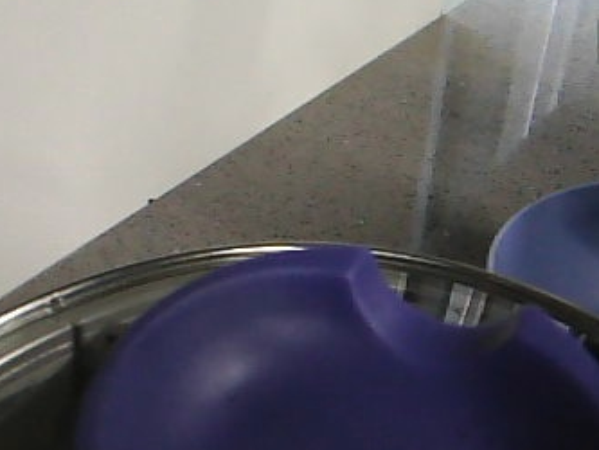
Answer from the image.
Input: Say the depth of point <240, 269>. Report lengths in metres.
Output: about 0.101 m
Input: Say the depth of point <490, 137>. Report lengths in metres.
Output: about 0.570 m
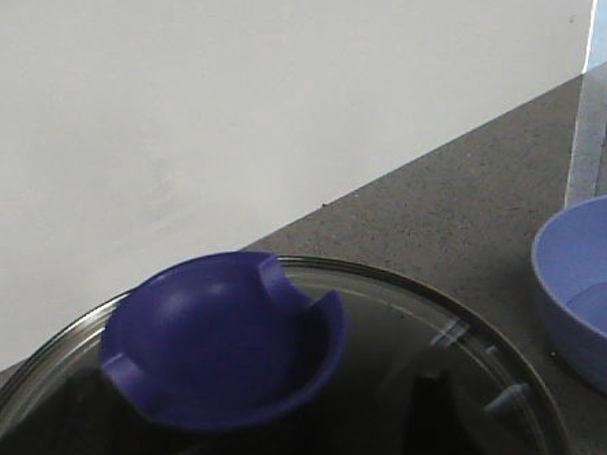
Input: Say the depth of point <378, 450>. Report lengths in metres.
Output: about 0.204 m
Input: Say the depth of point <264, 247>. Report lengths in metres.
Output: about 0.516 m
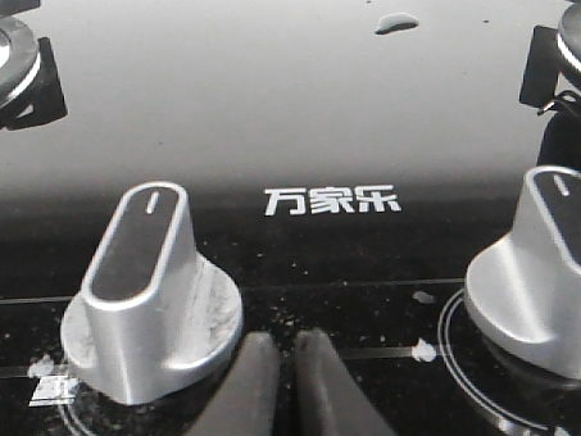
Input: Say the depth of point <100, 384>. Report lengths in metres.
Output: about 0.138 m
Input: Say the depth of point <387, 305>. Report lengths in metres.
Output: about 0.181 m
